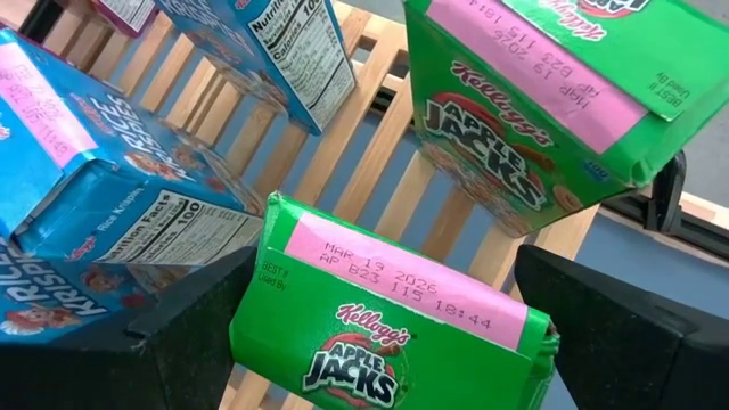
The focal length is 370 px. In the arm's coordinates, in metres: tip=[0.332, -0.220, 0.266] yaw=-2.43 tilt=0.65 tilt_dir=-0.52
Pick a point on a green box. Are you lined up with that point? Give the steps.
Green box: at (393, 313)
Spot straight below the gripper: (396, 265)
Gap right in the image ~ 0.004 m
Gap up in the image ~ -0.012 m
Image right, in the arm's axes = (cos(yaw), sin(yaw)) = (cos(-2.43), sin(-2.43)) = (-0.757, -0.653)
Image up, in the arm's axes = (-sin(yaw), cos(yaw)) = (0.653, -0.757)
Move = gap right * image right + gap up * image up = 0.004 * (-0.757, -0.653) + (-0.012) * (0.653, -0.757) = (-0.011, 0.006) m
Target = tip + move = (0.332, -0.220) + (-0.011, 0.006) = (0.321, -0.214) m
Length of the move = sqrt((-0.011)**2 + 0.006**2) = 0.013 m
Lined up (within 0.02 m)? 0.013 < 0.02, so yes
